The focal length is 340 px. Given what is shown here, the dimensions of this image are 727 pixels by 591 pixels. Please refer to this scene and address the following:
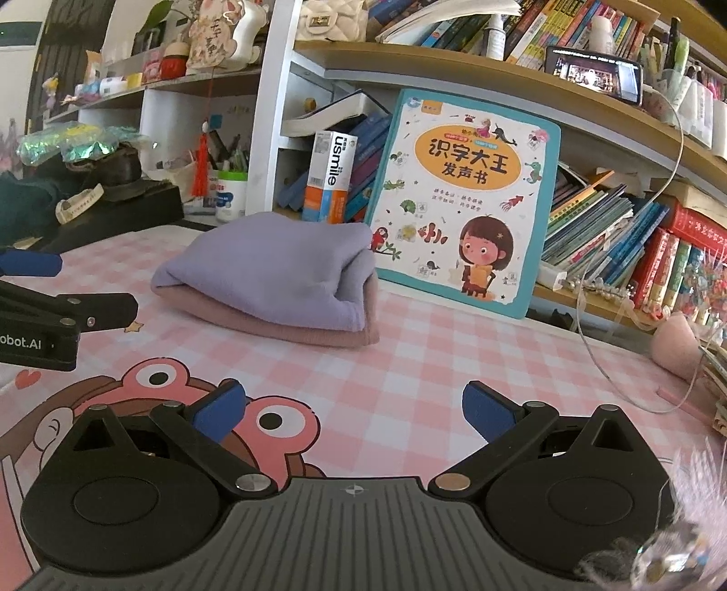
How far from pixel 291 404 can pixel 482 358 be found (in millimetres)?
183

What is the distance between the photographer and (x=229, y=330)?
274 mm

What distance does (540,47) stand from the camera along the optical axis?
341mm

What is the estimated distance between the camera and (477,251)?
41.0cm

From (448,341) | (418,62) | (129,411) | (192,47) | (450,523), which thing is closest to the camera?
(450,523)

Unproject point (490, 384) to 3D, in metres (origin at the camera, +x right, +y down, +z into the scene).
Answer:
(0.115, 0.067, 0.260)

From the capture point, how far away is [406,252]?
43.7 cm

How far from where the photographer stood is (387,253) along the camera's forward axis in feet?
1.459

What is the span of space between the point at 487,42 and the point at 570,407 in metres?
0.479

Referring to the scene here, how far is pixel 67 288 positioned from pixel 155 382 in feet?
0.706

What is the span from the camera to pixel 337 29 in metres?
0.378

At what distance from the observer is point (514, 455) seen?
0.203 feet

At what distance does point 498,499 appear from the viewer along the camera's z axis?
0.049m

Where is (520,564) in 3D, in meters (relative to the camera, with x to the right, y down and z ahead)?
(0.025, 0.038, 0.034)

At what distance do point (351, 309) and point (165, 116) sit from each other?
2.503 feet

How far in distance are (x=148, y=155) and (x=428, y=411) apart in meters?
0.808

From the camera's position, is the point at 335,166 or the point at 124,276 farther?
the point at 335,166

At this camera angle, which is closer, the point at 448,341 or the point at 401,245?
the point at 448,341

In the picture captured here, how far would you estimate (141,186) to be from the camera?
499mm

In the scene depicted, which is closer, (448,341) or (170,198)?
(448,341)

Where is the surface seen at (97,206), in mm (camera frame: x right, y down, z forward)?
(-434, -165, 442)

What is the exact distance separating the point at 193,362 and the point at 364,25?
0.507 m

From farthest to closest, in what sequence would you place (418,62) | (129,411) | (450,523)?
(418,62), (129,411), (450,523)
